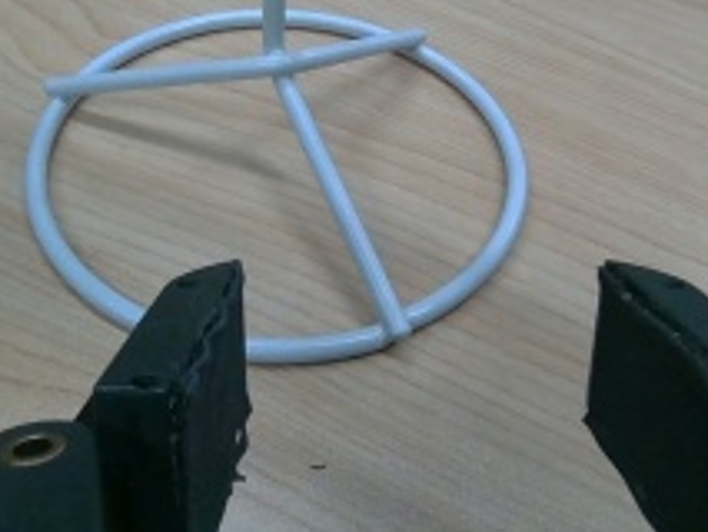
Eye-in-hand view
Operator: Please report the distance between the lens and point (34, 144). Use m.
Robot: I'd estimate 0.195m.
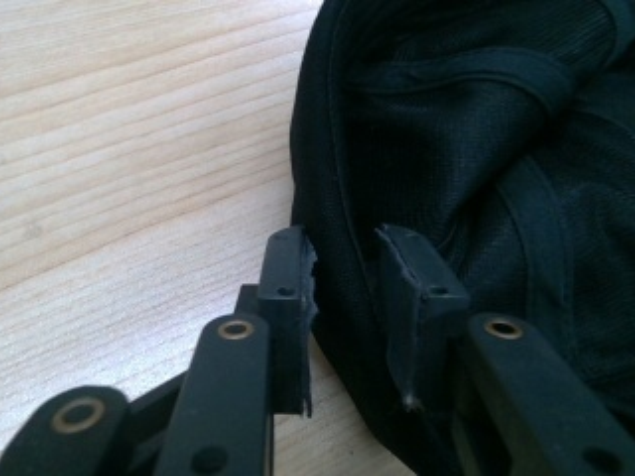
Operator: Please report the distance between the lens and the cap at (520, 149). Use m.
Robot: I'd estimate 0.126m.
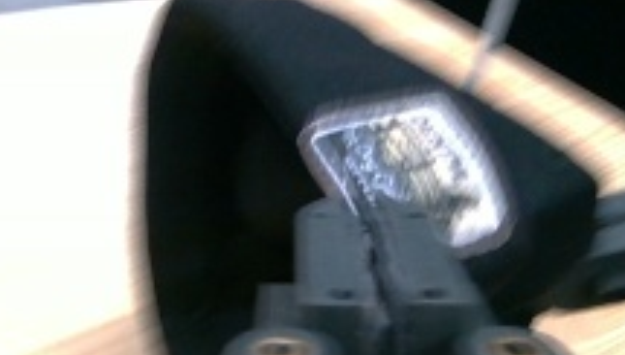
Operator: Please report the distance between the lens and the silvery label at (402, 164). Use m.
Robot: I'd estimate 0.135m.
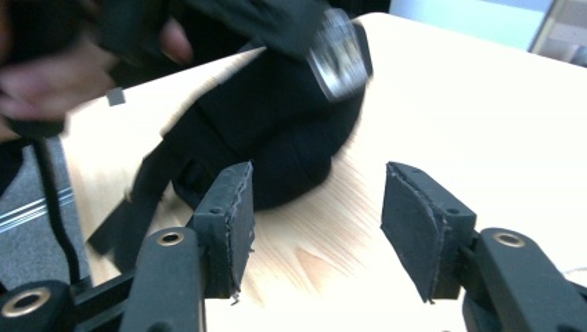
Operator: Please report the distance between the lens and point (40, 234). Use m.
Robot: I'd estimate 1.134m.
